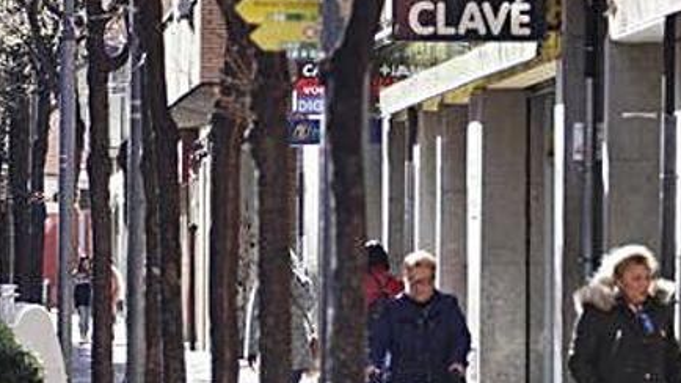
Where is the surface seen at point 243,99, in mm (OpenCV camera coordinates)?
(-486, -462, 16943)

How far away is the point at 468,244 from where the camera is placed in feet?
99.5

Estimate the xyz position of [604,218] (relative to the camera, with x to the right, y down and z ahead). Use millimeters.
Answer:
(1858, 193, 23684)

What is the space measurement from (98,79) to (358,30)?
22.4 meters

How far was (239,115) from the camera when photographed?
1748cm

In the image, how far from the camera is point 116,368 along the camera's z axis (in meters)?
47.6

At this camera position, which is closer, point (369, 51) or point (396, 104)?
point (369, 51)

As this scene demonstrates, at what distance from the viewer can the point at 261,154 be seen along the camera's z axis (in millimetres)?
14215

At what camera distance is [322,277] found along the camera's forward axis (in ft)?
34.1

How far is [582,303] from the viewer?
54.9ft

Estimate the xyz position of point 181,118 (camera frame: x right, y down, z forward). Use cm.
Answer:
(-243, -111, 5140)

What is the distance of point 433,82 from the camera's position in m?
31.3

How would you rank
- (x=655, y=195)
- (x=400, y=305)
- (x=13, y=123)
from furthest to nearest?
(x=13, y=123), (x=655, y=195), (x=400, y=305)

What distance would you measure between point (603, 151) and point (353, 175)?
552 inches

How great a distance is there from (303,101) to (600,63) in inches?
103

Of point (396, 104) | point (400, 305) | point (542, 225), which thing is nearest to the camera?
point (400, 305)

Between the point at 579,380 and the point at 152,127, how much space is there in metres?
4.18

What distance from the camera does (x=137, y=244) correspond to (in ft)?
90.3

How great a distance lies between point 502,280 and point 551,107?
5.52ft

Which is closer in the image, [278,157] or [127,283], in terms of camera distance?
[278,157]

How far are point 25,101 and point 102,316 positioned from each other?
2059 cm

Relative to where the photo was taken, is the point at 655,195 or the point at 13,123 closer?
the point at 655,195

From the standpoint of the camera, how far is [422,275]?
739 inches
